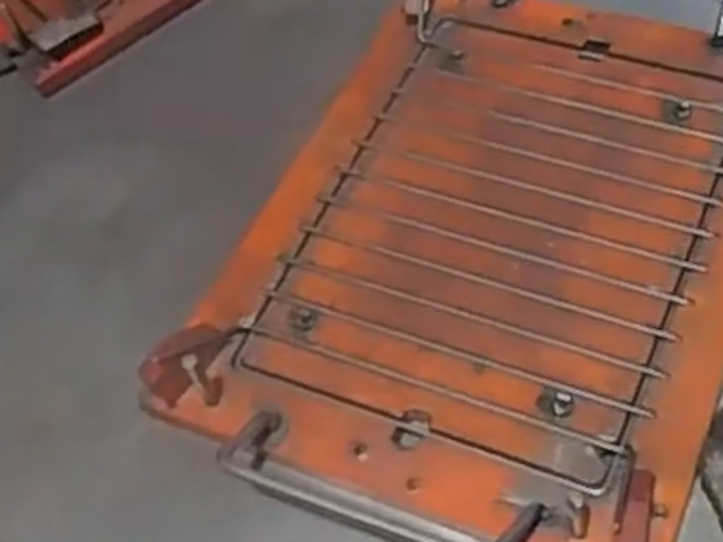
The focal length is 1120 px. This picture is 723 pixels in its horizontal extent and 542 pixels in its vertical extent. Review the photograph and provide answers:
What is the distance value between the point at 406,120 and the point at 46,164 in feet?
0.68

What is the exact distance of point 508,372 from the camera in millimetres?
503

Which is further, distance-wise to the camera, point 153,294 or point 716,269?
point 153,294

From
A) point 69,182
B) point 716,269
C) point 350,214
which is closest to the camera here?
point 716,269

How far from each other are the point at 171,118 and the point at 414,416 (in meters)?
0.25

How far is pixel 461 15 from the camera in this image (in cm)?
64.3

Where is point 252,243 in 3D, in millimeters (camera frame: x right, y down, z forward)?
(-54, -14, 573)

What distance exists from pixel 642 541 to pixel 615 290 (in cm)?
12.4

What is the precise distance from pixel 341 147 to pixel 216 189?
0.08 meters

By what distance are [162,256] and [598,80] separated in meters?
0.25

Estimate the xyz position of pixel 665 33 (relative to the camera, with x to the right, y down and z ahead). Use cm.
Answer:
(16.9, -13.2, 60.2)

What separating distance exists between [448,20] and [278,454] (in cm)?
27.6

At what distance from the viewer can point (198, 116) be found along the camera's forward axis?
2.157 feet

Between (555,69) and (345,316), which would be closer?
(345,316)

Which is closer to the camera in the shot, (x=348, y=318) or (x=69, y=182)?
(x=348, y=318)

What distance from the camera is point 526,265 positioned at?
0.53 m

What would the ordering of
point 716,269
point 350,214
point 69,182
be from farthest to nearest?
point 69,182 → point 350,214 → point 716,269

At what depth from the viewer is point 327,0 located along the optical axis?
0.67m

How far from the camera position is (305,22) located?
665 millimetres

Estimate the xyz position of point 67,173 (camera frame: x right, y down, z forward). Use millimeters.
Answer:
(-162, -55, 645)

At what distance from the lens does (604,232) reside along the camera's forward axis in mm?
533

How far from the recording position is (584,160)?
1.840 feet

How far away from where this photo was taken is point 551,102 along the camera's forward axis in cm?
59.0
